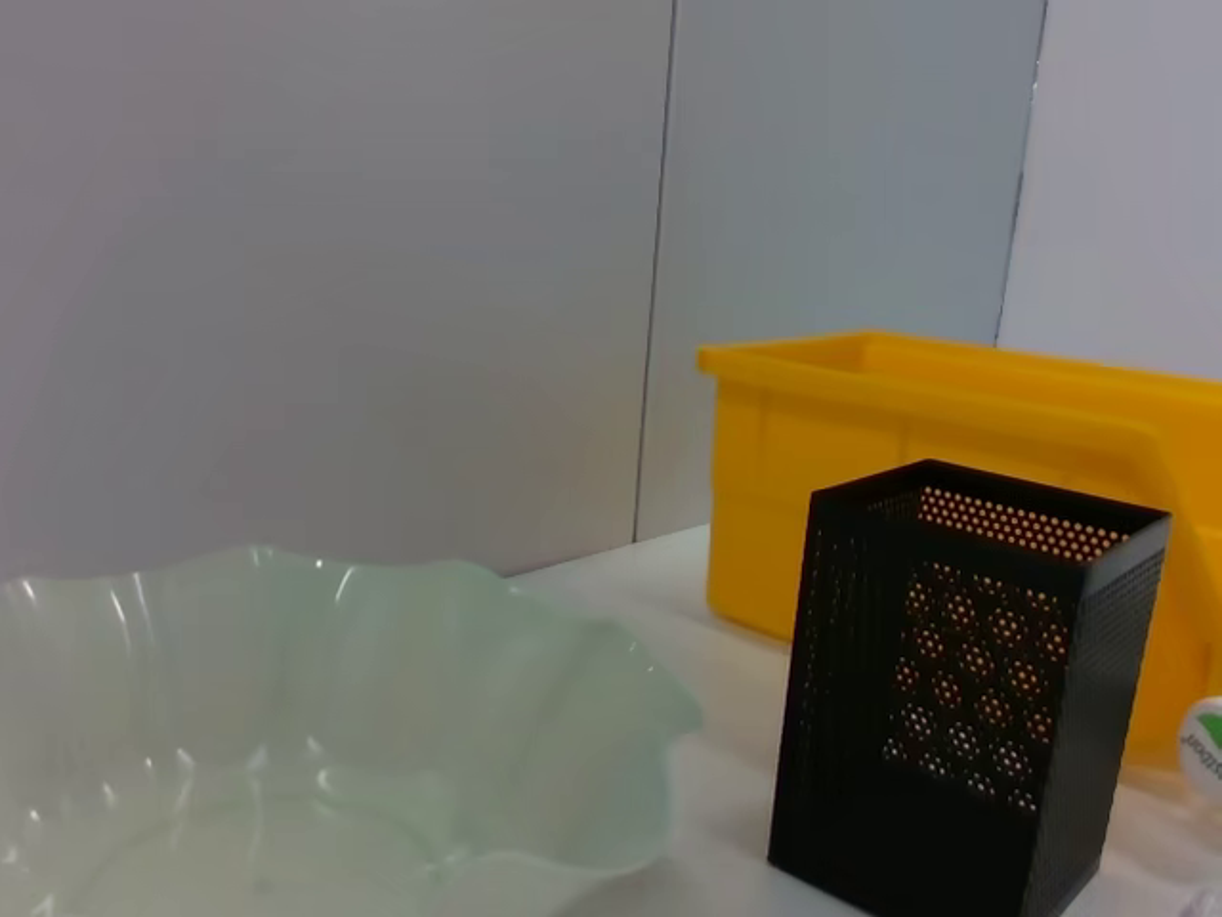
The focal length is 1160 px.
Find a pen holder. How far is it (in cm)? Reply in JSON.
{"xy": [967, 709], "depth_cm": 28.7}
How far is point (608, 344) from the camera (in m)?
0.58
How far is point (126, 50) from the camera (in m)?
0.40
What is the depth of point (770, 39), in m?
0.62
